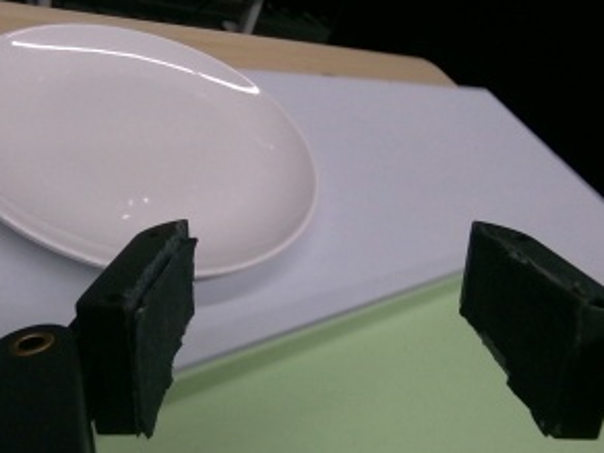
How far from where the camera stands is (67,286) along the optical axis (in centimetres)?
19.5

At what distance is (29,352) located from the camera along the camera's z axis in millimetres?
62

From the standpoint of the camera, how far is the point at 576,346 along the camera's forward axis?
0.071 metres

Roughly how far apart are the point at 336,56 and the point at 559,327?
0.482 meters

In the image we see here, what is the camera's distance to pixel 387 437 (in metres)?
0.211

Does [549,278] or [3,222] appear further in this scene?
[3,222]

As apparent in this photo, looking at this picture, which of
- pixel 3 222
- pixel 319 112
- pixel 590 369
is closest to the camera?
pixel 590 369

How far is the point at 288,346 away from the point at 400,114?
0.304m

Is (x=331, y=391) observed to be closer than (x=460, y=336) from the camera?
Yes

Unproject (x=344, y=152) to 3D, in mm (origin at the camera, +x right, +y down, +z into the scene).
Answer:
(33, -59, 359)

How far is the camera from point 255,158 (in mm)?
303

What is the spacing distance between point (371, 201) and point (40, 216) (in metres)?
0.215

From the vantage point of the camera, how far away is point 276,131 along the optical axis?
318mm

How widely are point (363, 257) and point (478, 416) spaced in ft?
0.360

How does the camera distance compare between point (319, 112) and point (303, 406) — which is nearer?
point (303, 406)

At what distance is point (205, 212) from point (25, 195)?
90mm

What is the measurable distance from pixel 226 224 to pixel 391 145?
0.200 m

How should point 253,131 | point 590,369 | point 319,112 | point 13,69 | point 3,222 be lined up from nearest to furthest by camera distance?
point 590,369
point 3,222
point 13,69
point 253,131
point 319,112

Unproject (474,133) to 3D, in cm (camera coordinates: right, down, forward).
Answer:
(18.7, -10.1, 49.1)

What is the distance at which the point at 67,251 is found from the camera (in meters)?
0.188

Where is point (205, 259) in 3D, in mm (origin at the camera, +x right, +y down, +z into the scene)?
(-49, 17, 226)

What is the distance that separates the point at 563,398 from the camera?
74 mm

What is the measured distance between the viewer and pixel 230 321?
0.717 ft
